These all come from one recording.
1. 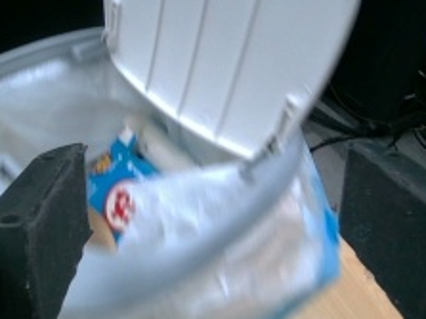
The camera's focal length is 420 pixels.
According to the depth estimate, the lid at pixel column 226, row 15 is 22.9cm from the camera.
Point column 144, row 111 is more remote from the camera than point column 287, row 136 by 8.7cm.
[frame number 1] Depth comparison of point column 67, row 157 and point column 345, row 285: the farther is point column 345, row 285.
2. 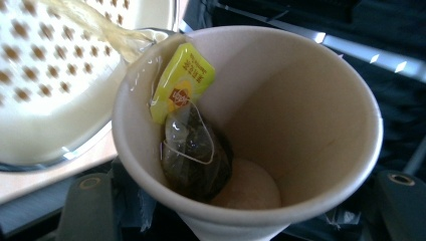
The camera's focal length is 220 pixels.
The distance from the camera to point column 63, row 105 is 12.8cm.
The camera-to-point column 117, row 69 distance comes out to 15.1cm.
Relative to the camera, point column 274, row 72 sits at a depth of 10.1cm.
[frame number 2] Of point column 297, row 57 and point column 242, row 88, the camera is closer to point column 297, row 57.
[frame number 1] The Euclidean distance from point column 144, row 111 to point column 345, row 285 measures 29.9cm.
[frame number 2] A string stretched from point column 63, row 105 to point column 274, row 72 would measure 12.0cm.
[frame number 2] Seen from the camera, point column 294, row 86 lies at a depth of 9.7cm.
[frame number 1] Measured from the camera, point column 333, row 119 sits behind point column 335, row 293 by 139.4cm.
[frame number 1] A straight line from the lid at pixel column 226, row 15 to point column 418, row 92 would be 180.0cm long.
